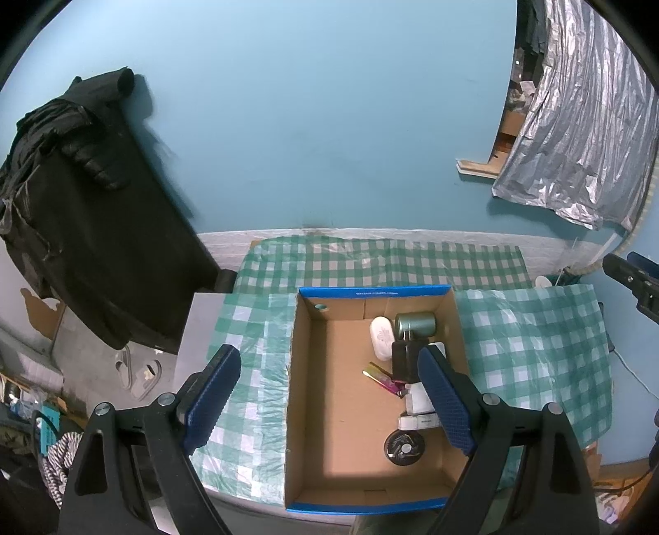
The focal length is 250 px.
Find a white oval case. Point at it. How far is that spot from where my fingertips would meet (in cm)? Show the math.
Where the fingertips would meet: pixel (327, 343), depth ≈ 13.1 cm
White oval case: pixel (381, 334), depth ≈ 38.3 cm
Forward = object depth - fingertip depth = 38.3 - 13.1 = 25.2 cm
Right of the fingertips ≈ 8.5 cm
Down from the fingertips ≈ 5.5 cm
Straight-line distance = sqrt(forward^2 + right^2 + down^2) = sqrt(25.2^2 + 8.5^2 + 5.5^2) = 27.2 cm
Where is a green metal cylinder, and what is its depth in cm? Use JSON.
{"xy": [415, 324], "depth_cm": 37.0}
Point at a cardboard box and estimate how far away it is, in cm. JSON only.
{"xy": [363, 412], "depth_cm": 34.3}
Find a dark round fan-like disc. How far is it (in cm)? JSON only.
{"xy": [405, 447], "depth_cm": 28.3}
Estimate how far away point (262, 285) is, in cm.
87.9
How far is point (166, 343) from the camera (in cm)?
85.2
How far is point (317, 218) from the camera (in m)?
0.880
